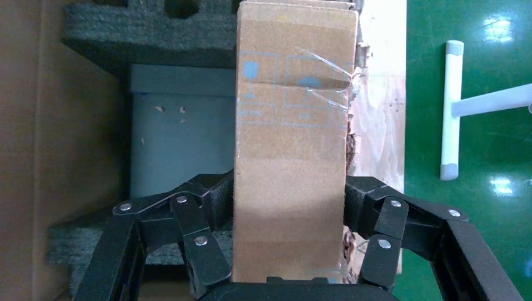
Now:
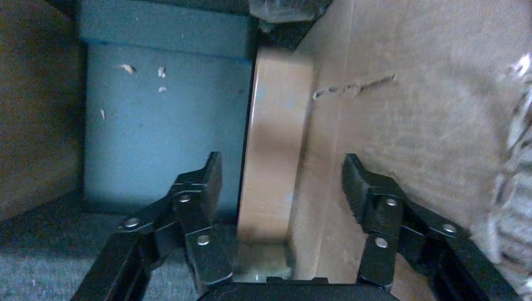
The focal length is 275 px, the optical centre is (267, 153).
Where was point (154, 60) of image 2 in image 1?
[177, 102]
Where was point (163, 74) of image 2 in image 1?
[183, 111]
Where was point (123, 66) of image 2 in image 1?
[156, 108]
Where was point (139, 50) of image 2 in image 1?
[167, 96]
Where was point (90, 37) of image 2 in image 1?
[134, 90]
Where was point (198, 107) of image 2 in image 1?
[208, 131]
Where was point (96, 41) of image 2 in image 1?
[139, 92]
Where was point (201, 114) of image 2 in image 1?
[210, 136]
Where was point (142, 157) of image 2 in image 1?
[170, 169]
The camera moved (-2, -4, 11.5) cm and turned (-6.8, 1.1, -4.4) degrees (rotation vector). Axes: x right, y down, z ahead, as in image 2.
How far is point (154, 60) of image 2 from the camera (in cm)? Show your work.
Match in image 1: (177, 102)
Lens distortion: small
With the camera's turn undone = (177, 102) rotated by (6.8, -1.1, 4.4) degrees = (174, 60)
Shift in x = 174 - 154 = 20 px
Pixels from centre = 174 - 267 = -93 px
Depth = (focal length * move right - pixels from centre * move ahead) / shift = (275 * (-2) - (-93) * 11.5) / 20 = (-550 - (-1069.5)) / 20 = 519.5 / 20 = 26.0 cm
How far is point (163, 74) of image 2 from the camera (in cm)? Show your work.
Match in image 1: (183, 111)
Lens distortion: small
With the camera's turn undone = (183, 111) rotated by (6.8, -1.1, 4.4) degrees = (180, 70)
Shift in x = 180 - 163 = 17 px
Pixels from centre = 180 - 267 = -87 px
Depth = (focal length * move right - pixels from centre * move ahead) / shift = (275 * (-2) - (-87) * 11.5) / 17 = (-550 - (-1000.5)) / 17 = 450.5 / 17 = 26.5 cm
